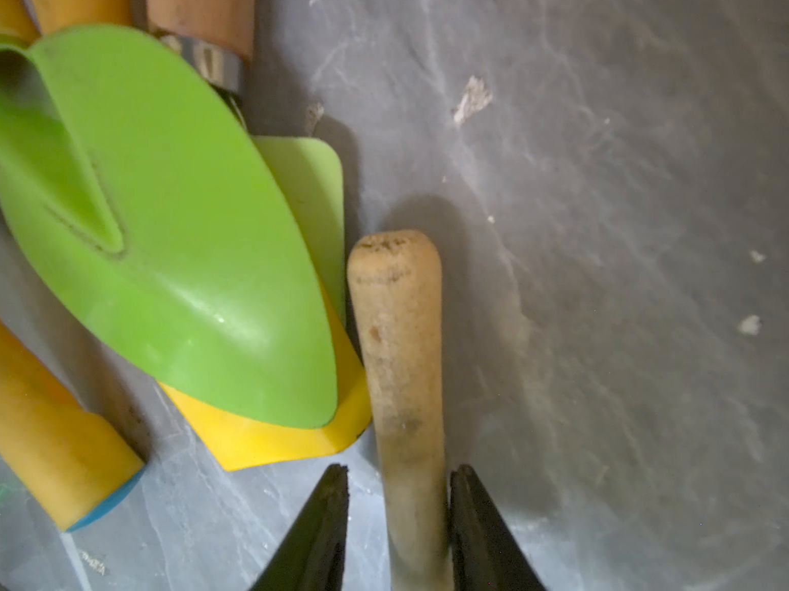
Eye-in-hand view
the pale wooden handle at x=193, y=9 distance from lens: 8 centimetres.
the pale wooden handle at x=193, y=9 lateral side: Left.
Tool tip up/down in camera frame to the pale wooden handle at x=193, y=9: Up.
